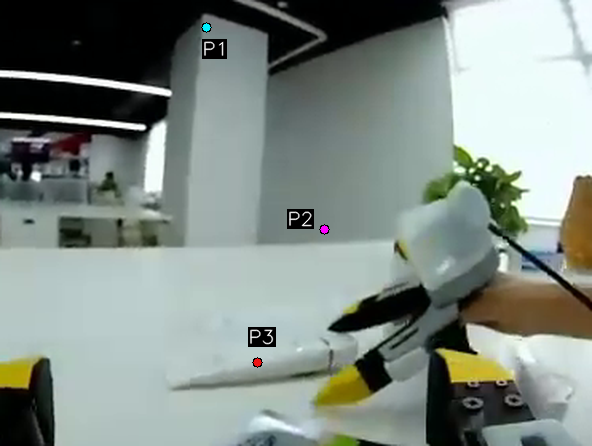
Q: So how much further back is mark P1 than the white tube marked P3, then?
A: 228 cm
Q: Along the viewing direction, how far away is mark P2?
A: 339 cm
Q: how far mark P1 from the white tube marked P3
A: 303 cm
